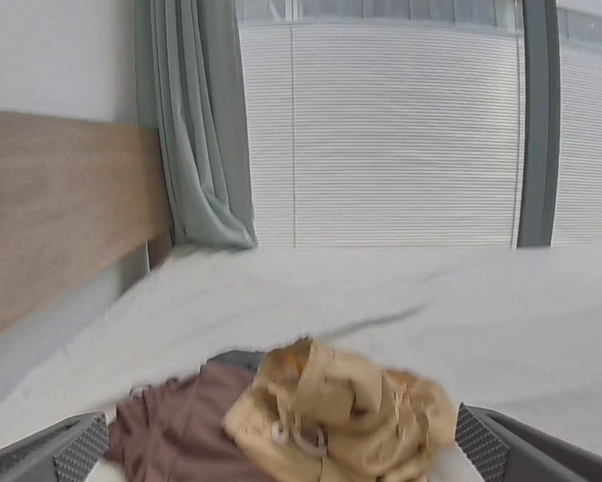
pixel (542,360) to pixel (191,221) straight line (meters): 1.19
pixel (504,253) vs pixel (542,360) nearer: pixel (542,360)
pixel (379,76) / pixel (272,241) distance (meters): 0.82
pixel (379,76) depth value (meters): 1.45
